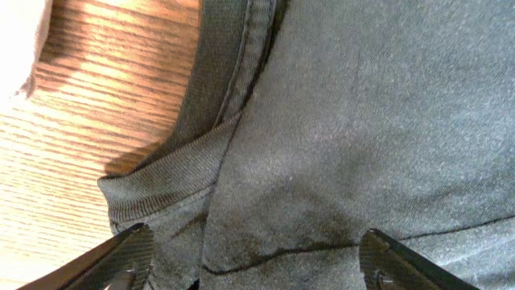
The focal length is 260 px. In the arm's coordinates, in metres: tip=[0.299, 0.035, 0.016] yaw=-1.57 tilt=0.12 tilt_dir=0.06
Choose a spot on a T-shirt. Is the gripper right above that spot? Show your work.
T-shirt: pixel (342, 137)
Going straight down, the gripper lands at: (256, 207)
Error right in the image ≈ 0.034 m
Error up in the image ≈ 0.032 m
Image right, in the arm's axes = (cos(yaw), sin(yaw)) = (cos(-1.57), sin(-1.57)) = (0.001, -1.000)
Image up, in the arm's axes = (-sin(yaw), cos(yaw)) = (1.000, 0.001)
Move = error right × image right + error up × image up = 0.034 × (0.001, -1.000) + 0.032 × (1.000, 0.001) = (0.032, -0.034) m
Goal = tip + move = (0.299, 0.035) + (0.032, -0.034) = (0.331, 0.001) m
Distance to move = √(0.032² + (-0.034)²) = 0.047 m
Lined up (within 0.02 m)? 0.047 ≥ 0.02, so no
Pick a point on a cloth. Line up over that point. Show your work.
Cloth: pixel (24, 14)
Going straight down, the gripper lands at: (256, 207)
Error right in the image ≈ -0.064 m
Error up in the image ≈ 0.073 m
Image right, in the arm's axes = (cos(yaw), sin(yaw)) = (cos(-1.57), sin(-1.57)) = (0.001, -1.000)
Image up, in the arm's axes = (-sin(yaw), cos(yaw)) = (1.000, 0.001)
Move = error right × image right + error up × image up = -0.064 × (0.001, -1.000) + 0.073 × (1.000, 0.001) = (0.073, 0.064) m
Goal = tip + move = (0.299, 0.035) + (0.073, 0.064) = (0.372, 0.099) m
Distance to move = √(0.073² + 0.064²) = 0.097 m
Already lined up (within 0.02 m)? 0.097 ≥ 0.02, so no
